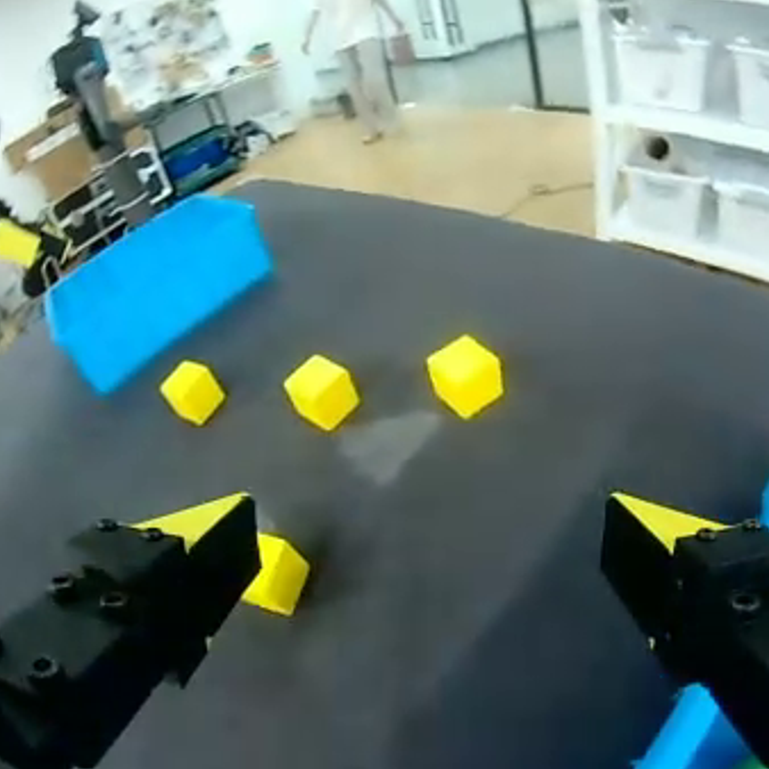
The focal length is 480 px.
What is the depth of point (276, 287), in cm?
43.0
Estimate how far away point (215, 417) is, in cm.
31.2
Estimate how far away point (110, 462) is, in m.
0.291
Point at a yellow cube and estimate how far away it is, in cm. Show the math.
Location: (465, 371)
Opposite edges: (447, 346), (487, 404)
Apparent size = √((487 − 447)² + (404 − 346)²) = 70 px
True size ≈ 4.1 cm
Distance from the camera = focal length × true size ÷ apparent size = 480 × 4.1 ÷ 70 = 28.1 cm
